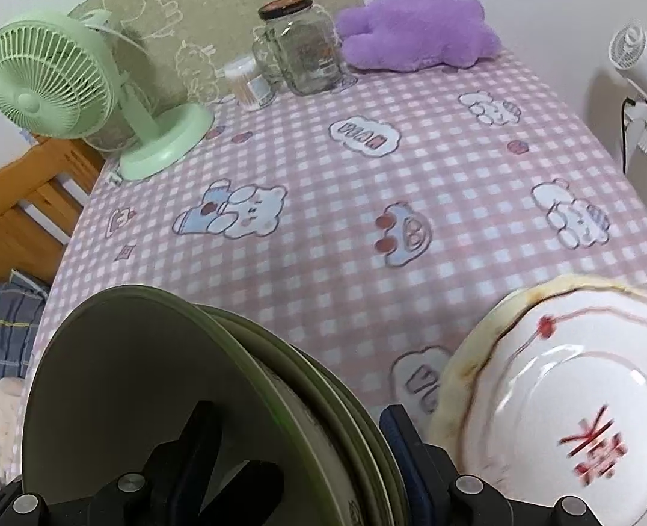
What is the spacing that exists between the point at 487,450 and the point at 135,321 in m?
0.167

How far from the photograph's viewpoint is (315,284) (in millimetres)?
300

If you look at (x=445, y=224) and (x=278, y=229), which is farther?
(x=278, y=229)

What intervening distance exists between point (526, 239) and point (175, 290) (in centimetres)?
32.1

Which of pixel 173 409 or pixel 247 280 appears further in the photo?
pixel 247 280

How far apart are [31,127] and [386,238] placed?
47.1cm

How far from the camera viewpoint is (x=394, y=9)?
1.379 ft

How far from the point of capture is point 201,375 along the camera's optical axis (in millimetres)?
112

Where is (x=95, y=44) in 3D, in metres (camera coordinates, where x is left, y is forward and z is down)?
(0.242, 0.301, -0.256)

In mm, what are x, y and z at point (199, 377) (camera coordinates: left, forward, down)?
(41, 113, 37)

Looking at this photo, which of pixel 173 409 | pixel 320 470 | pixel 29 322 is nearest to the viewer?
pixel 320 470

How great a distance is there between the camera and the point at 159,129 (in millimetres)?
531

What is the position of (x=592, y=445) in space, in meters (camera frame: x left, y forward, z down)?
(-0.158, 0.152, 0.095)

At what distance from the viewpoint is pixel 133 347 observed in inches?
4.20

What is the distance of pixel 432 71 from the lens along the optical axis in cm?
45.8

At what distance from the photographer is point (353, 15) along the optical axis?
1.497ft

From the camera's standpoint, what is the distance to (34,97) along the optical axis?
31.3cm

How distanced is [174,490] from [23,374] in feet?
3.129

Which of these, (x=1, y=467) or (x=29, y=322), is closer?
(x=1, y=467)

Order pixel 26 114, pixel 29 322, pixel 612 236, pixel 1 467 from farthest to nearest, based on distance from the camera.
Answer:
pixel 29 322 → pixel 1 467 → pixel 26 114 → pixel 612 236

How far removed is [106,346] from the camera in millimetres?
103

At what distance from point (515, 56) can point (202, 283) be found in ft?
1.790

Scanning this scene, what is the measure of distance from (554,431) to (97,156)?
2.659 feet
